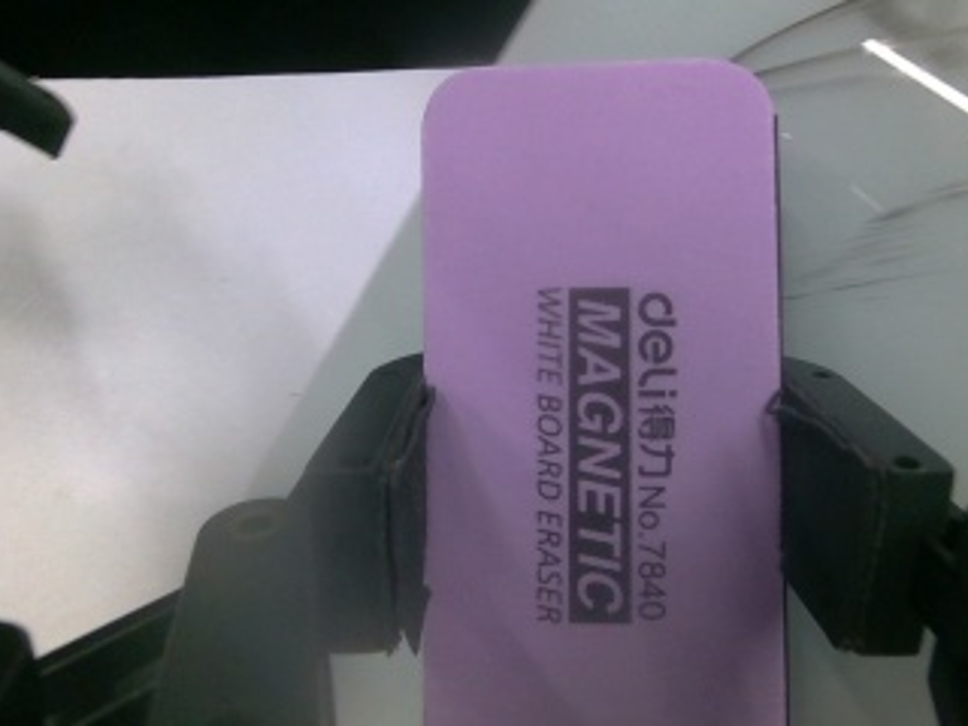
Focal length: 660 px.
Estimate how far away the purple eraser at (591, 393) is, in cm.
9.1
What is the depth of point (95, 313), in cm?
27.5
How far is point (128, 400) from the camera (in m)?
0.25
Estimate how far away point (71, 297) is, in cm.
27.6
